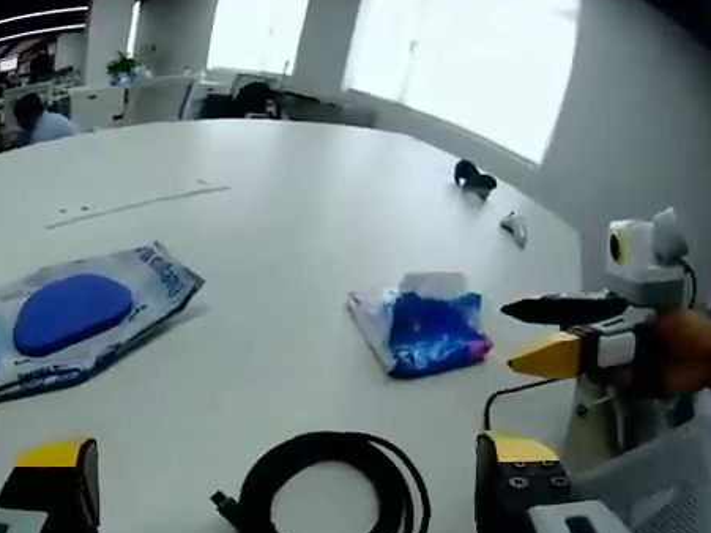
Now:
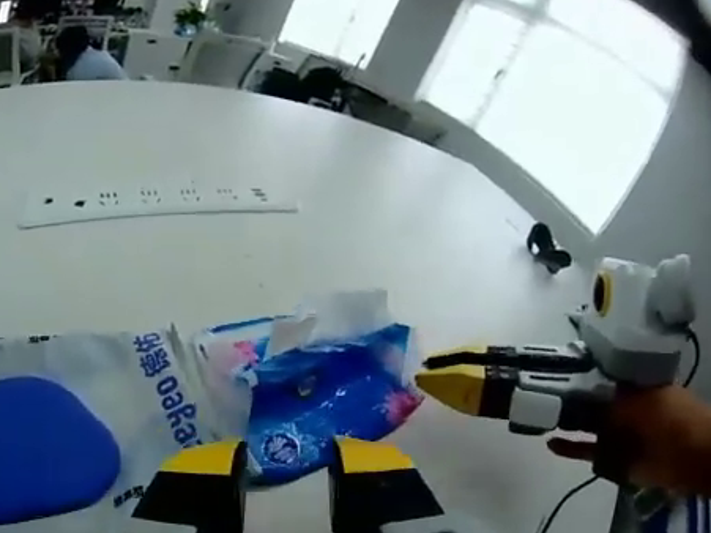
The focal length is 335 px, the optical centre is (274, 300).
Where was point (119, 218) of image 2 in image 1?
[111, 210]
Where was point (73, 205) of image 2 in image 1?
[80, 210]
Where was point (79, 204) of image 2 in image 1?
[84, 208]
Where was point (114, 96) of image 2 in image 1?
[81, 146]
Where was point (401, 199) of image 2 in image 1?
[317, 167]
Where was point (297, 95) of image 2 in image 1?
[234, 113]
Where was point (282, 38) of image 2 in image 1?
[210, 65]
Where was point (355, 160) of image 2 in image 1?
[278, 149]
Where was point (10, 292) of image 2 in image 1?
[52, 254]
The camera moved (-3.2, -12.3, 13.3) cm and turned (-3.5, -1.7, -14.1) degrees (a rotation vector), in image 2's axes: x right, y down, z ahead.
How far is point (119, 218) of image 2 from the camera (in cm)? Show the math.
Match in image 1: (111, 210)
Lens distortion: too large to triangulate
Depth by eye ≈ 27.0 cm
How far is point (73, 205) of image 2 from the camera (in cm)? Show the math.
Match in image 1: (80, 210)
Lens distortion: too large to triangulate
Depth by eye ≈ 26.2 cm
